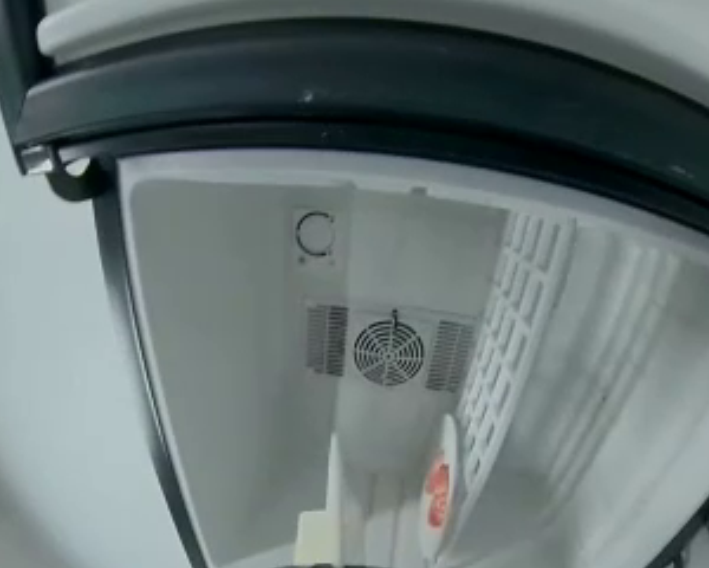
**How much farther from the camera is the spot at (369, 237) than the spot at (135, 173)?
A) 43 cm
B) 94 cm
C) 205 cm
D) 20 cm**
D)

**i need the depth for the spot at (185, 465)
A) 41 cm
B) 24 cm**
B)

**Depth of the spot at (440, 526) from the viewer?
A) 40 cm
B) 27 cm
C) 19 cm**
B)

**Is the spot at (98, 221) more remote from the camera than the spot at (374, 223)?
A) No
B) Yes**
A)

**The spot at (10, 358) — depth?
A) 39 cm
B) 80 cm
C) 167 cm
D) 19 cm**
B)

